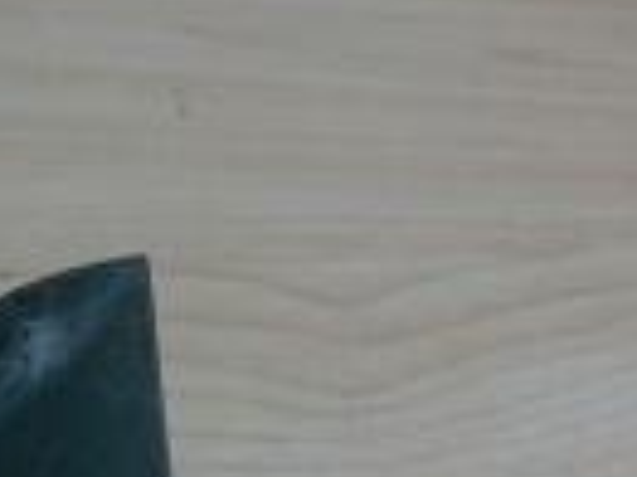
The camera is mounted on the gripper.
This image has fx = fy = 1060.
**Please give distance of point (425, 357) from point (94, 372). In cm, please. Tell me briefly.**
Measured in 3D, the distance from point (425, 357) to point (94, 372) is 13.5cm.

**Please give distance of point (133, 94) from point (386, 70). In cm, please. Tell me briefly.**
Measured in 3D, the distance from point (133, 94) to point (386, 70) is 7.1cm.

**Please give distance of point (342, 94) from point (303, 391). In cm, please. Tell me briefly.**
Measured in 3D, the distance from point (342, 94) to point (303, 391) is 10.8cm.

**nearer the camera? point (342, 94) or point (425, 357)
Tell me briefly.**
For point (342, 94) versus point (425, 357), closer to the camera is point (425, 357).

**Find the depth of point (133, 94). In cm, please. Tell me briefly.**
Looking through the camera, point (133, 94) is about 27.6cm away.

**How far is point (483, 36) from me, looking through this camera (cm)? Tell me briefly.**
Point (483, 36) lies at roughly 32.7cm from the camera.

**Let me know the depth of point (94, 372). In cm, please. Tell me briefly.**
Relative to the camera, point (94, 372) sits at a depth of 8.8cm.

